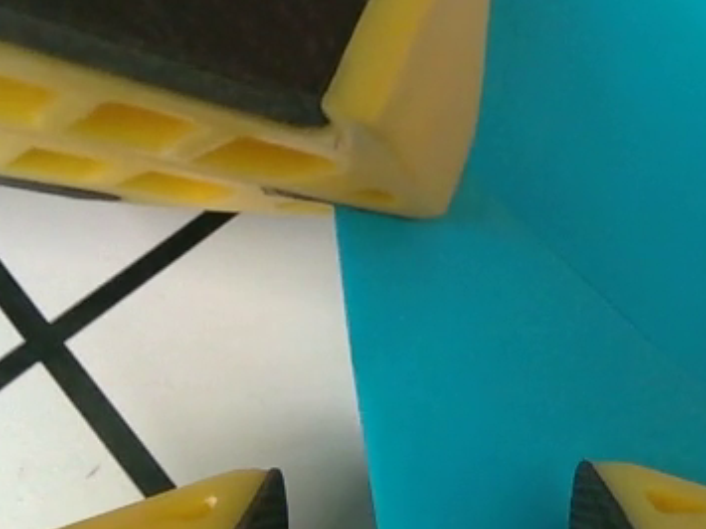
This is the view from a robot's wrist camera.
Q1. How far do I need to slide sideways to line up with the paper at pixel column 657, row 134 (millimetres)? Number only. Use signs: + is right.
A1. 39

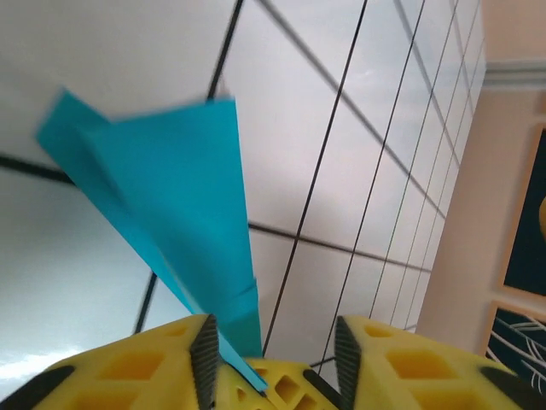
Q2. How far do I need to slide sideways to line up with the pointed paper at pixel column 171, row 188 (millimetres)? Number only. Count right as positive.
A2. -41

